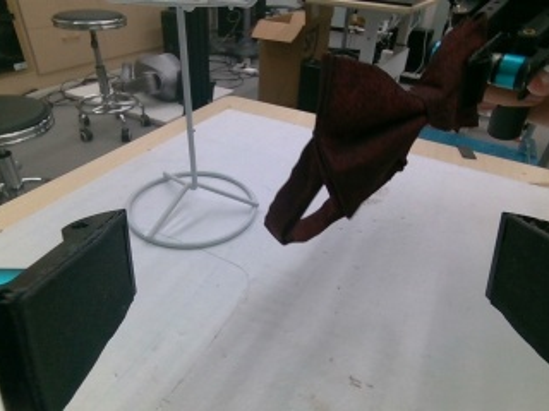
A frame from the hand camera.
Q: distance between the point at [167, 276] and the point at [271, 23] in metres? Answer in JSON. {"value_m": 2.170}
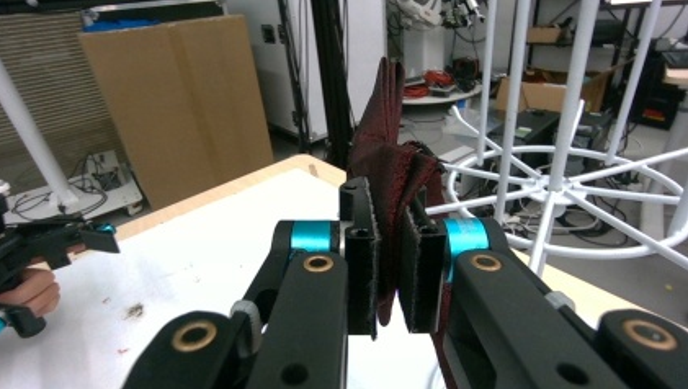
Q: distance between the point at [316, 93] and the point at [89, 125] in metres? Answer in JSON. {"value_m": 1.413}
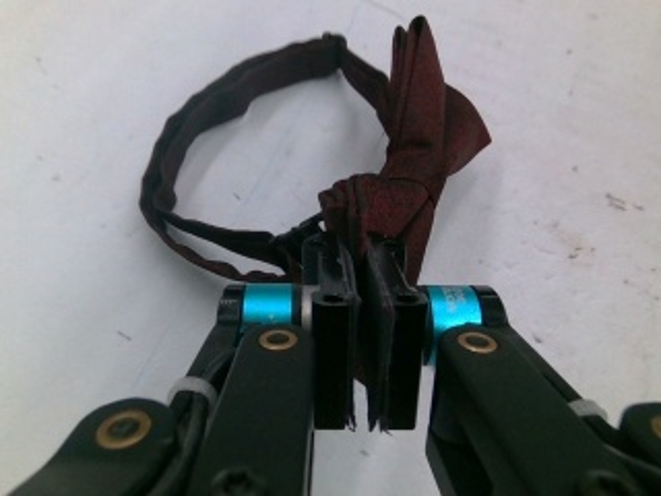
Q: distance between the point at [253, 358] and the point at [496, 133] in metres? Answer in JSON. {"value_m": 0.173}
